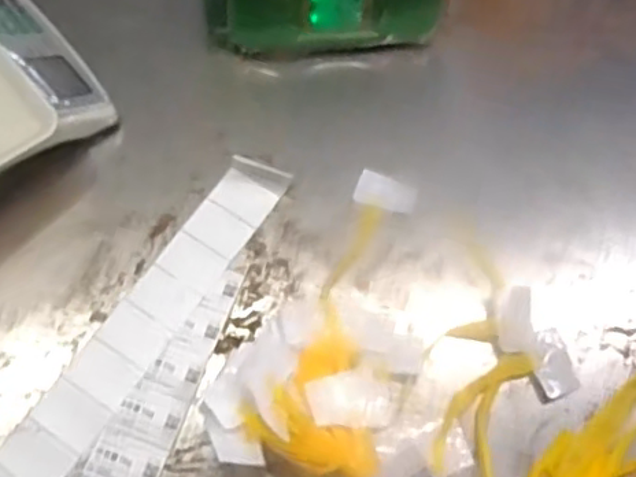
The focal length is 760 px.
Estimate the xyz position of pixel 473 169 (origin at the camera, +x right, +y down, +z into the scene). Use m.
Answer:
(0.158, -0.072, 0.768)

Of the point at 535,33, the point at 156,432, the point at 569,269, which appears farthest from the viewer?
the point at 535,33

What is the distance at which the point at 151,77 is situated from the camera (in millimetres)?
810

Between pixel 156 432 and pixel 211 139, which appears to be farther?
pixel 211 139

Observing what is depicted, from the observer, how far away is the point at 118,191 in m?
0.765

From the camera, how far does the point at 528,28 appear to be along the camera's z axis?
2.735ft

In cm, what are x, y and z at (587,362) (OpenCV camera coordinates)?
(24.4, 11.0, 70.1)

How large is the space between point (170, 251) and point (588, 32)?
512 millimetres

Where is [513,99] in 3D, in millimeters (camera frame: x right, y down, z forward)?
(208, -150, 797)

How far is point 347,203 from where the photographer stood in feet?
2.503

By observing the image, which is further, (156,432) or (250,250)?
(250,250)

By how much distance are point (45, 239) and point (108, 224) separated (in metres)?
0.062

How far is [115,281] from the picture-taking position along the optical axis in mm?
719

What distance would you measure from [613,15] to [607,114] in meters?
0.131

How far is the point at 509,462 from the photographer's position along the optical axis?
0.673 meters

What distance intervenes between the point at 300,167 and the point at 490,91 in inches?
8.72

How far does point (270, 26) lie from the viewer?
79.5 centimetres

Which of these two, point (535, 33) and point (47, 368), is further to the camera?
point (535, 33)

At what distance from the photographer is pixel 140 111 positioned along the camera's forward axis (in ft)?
2.613

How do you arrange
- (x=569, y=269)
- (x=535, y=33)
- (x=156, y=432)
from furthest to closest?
1. (x=535, y=33)
2. (x=569, y=269)
3. (x=156, y=432)

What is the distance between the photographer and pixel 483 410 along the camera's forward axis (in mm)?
685

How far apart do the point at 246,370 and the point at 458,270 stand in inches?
9.11

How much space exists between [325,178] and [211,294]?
6.42 inches
